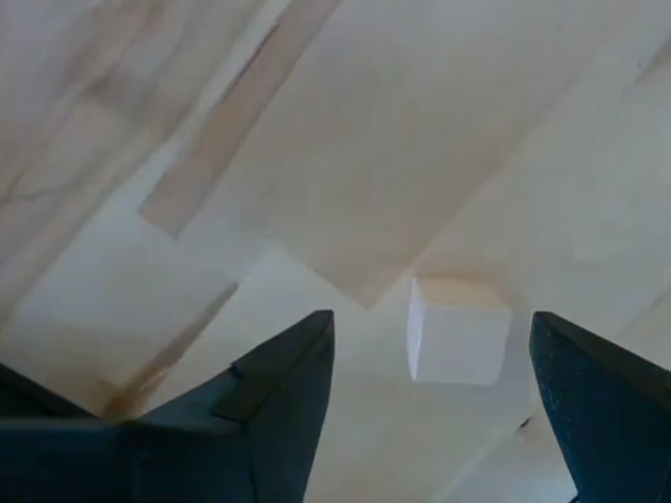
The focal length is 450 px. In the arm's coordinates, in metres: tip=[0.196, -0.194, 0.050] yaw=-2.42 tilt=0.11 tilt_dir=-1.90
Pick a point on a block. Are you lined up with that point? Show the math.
Block: pixel (459, 313)
Spot straight below the gripper: (409, 256)
Gap right in the image: about 0.010 m
Gap up in the image: about -0.008 m
Image right, in the arm's axes = (cos(yaw), sin(yaw)) = (cos(-2.42), sin(-2.42)) = (-0.751, -0.661)
Image up, in the arm's axes = (-sin(yaw), cos(yaw)) = (0.661, -0.751)
Move = gap right * image right + gap up * image up = 0.010 * (-0.751, -0.661) + (-0.008) * (0.661, -0.751) = (-0.013, -0.001) m
New position = tip + move = (0.196, -0.194) + (-0.013, -0.001) = (0.183, -0.195) m
Length of the move = sqrt((-0.013)^2 + (-0.001)^2) = 0.013 m
Lined up (within 0.02 m)? 0.013 < 0.02, so yes
